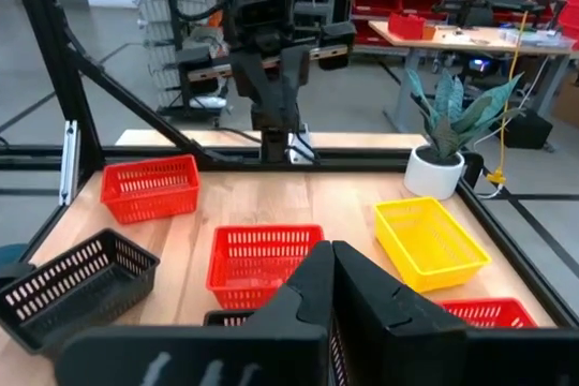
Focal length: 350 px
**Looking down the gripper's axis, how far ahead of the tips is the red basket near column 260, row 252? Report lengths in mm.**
~349 mm

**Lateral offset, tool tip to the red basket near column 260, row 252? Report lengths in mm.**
Left 64 mm

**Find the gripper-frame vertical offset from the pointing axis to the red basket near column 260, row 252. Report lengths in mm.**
Down 201 mm

